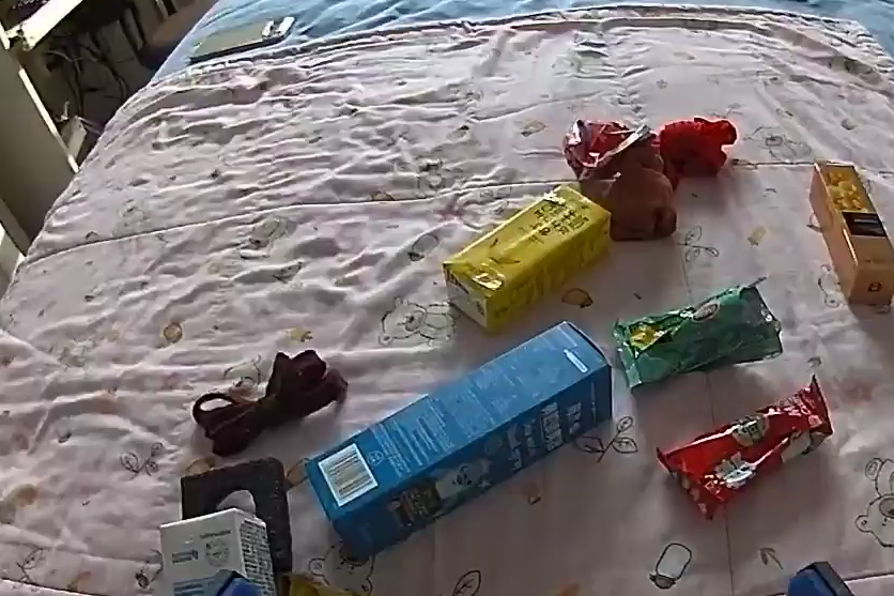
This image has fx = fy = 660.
**Question:** I'd like the real length of the blue box, please.
**Answer:** Roughly 17.4cm

**Question:** Straight-line distance, the blue box at (502, 416) to the yellow carton at (561, 232)?
**Answer:** Roughly 16.3cm

**Question:** From end to end, how long is the yellow carton at (561, 232)?
**Answer:** Roughly 12.8cm

**Question:** Check whether the width of the blue box is under 3cm. Write 1 for yes and 0 for no.
**Answer:** 0

**Question:** How far should the jaws open to grab the yellow carton at (561, 232)?
**Answer:** Roughly 5.8cm

